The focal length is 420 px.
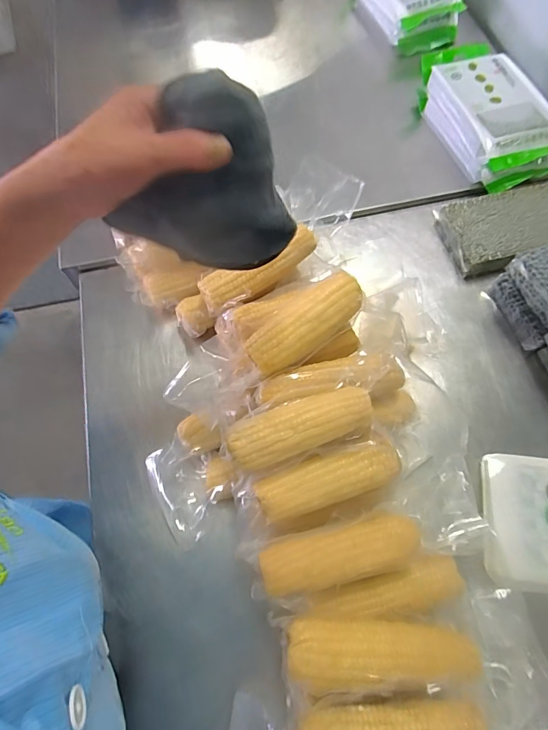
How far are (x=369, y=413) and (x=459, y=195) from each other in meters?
0.443

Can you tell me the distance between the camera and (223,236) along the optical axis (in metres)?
0.332

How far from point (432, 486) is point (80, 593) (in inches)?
12.31

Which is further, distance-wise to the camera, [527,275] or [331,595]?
[527,275]

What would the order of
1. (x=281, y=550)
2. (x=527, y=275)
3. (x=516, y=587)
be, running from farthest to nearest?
(x=527, y=275)
(x=516, y=587)
(x=281, y=550)

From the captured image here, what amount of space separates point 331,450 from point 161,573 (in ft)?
0.765

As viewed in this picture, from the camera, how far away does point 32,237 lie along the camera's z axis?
30.6 cm

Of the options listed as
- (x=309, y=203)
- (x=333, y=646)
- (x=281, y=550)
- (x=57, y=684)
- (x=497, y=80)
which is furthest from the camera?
(x=497, y=80)

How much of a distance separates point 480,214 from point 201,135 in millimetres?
473

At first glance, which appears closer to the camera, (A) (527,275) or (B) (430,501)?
(B) (430,501)

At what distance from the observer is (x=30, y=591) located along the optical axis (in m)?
0.224

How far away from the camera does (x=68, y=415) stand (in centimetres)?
152.5

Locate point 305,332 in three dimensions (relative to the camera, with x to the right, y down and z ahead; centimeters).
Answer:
(3.1, -3.2, 41.5)

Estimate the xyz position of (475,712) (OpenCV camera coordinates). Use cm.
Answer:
(15.4, 26.6, 31.1)

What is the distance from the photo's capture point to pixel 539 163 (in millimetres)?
631

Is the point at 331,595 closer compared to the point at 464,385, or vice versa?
the point at 331,595

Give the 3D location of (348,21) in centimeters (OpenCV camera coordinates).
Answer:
(16.4, -74.7, 92.6)

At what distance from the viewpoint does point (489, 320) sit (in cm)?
57.2

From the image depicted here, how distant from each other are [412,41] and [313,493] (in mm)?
856

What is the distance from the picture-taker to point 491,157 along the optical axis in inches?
23.65

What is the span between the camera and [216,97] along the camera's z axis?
0.896 feet

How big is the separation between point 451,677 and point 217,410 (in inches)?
11.86

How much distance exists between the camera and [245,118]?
10.99 inches
